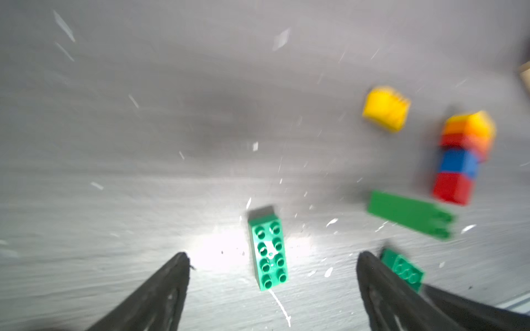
[request] How much left-right adjustment before the fingers are lined up with the green lego brick near (265,231)?
[reply] left: 0.4 cm
[request] Work out where to send the fingers, relative to themselves, to reach the paler green block near (409,272).
[reply] right: 18.6 cm, down: 15.0 cm and forward: 9.3 cm
[request] Ignoring left-right and up-down, how far ahead of the fingers along the gripper's axis is the green lego brick near (265,231)?
[reply] 7.1 cm
